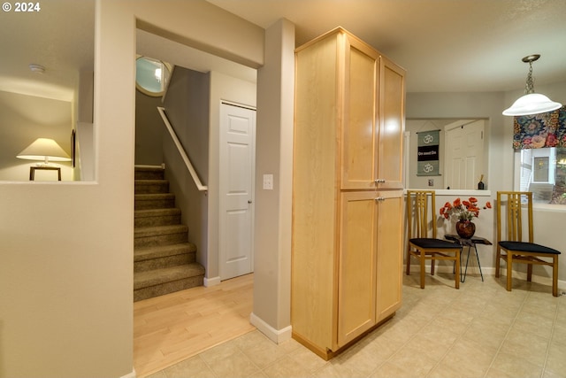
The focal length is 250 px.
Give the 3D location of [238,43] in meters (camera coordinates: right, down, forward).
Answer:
(-0.32, -1.05, 1.81)

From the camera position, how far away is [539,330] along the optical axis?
6.65ft

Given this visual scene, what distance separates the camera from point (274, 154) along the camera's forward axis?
187 centimetres

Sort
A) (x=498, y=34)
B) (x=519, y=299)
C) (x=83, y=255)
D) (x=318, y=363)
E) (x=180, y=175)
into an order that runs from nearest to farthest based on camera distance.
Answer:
(x=83, y=255) < (x=318, y=363) < (x=498, y=34) < (x=519, y=299) < (x=180, y=175)

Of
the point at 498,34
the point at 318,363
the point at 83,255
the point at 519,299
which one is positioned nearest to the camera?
the point at 83,255

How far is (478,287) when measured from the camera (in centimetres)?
289

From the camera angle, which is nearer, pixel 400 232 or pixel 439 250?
pixel 400 232

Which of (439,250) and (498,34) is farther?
(439,250)

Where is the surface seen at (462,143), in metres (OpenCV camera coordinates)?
(2.85, -0.72, 3.98)

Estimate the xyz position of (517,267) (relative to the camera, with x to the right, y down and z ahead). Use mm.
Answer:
(3003, 1007, 3205)

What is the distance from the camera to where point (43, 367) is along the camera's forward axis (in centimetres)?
123

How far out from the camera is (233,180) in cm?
308

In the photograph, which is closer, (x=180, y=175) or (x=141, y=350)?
(x=141, y=350)

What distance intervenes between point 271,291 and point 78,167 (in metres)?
2.64

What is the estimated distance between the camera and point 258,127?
2.01 meters

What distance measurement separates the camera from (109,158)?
1.35 metres

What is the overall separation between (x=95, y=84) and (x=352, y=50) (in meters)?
1.53

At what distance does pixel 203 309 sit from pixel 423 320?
196 centimetres

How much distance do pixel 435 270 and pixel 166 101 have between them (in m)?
4.65

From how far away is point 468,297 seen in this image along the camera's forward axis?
8.56ft

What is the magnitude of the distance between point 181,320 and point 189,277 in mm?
682

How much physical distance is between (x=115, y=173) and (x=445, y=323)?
106 inches

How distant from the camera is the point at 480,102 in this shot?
10.9 feet
